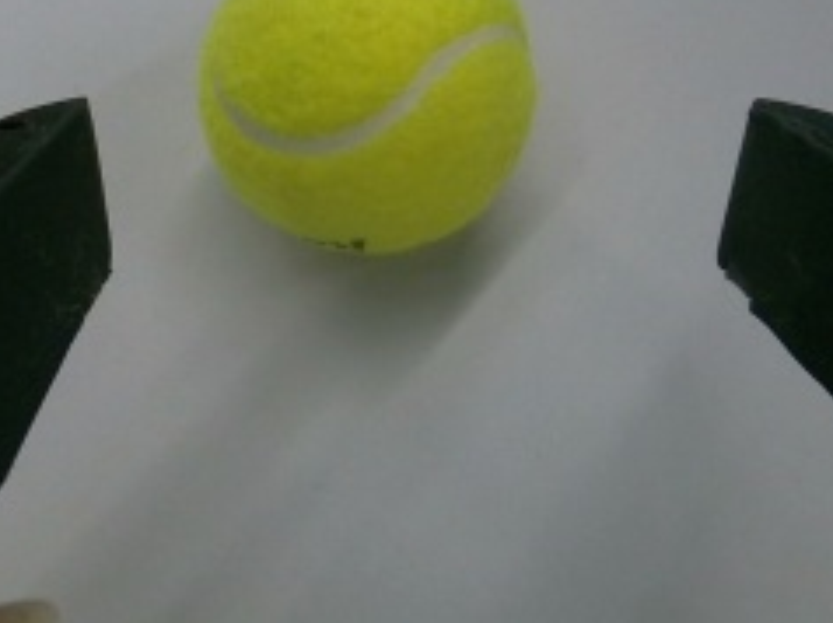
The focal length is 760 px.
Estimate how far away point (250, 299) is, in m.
0.16
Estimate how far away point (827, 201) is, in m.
0.08
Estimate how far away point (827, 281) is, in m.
0.08
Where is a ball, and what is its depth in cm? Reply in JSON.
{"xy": [372, 75], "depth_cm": 12.2}
